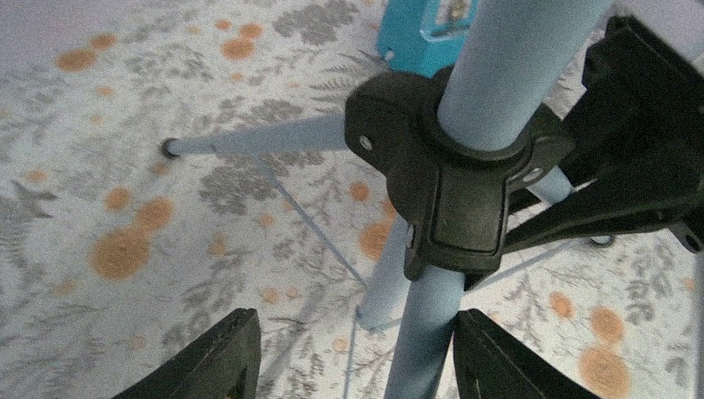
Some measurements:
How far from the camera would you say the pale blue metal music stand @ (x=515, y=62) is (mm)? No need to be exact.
65 mm.

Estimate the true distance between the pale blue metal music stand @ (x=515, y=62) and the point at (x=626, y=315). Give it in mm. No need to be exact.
347 mm.

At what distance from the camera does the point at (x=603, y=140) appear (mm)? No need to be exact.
150 mm.

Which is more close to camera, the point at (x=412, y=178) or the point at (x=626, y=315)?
The point at (x=412, y=178).

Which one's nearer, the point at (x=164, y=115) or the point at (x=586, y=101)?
The point at (x=586, y=101).

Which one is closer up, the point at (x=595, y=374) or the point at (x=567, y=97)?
The point at (x=595, y=374).

